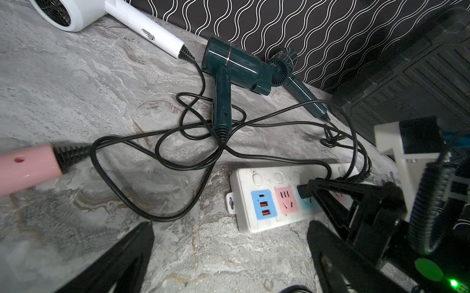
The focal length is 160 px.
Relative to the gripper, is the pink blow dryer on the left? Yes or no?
yes
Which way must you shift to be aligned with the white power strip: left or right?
Right for the white power strip.
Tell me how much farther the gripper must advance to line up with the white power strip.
10.2cm forward.
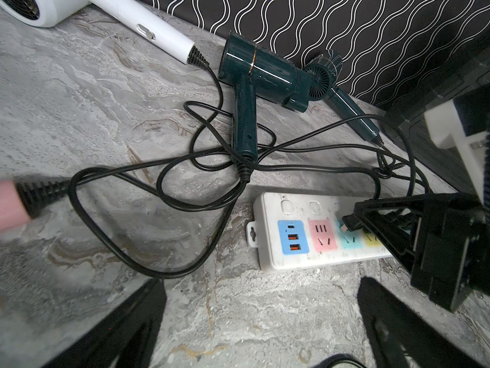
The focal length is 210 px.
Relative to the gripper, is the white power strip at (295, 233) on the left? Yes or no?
no
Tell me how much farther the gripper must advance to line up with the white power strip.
11.1cm forward.
